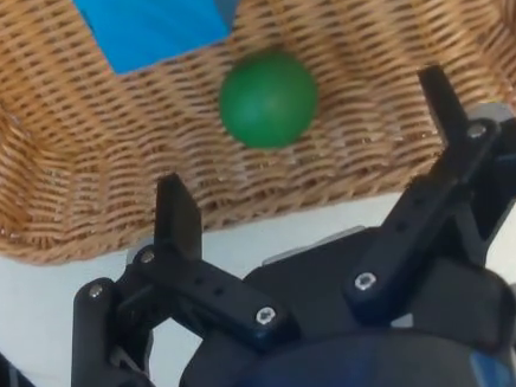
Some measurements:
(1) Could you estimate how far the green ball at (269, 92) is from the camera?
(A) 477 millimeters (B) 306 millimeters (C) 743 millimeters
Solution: (B)
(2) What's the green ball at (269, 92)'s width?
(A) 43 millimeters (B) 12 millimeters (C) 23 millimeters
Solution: (A)
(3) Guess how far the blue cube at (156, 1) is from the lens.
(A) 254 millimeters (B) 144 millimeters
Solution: (A)
